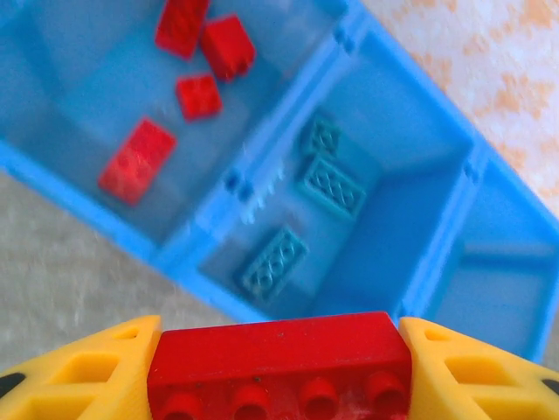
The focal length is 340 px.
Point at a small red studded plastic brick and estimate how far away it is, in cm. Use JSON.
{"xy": [279, 350], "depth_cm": 7.3}
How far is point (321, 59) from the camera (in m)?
0.236
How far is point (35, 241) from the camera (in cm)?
25.6
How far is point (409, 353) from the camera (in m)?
0.072
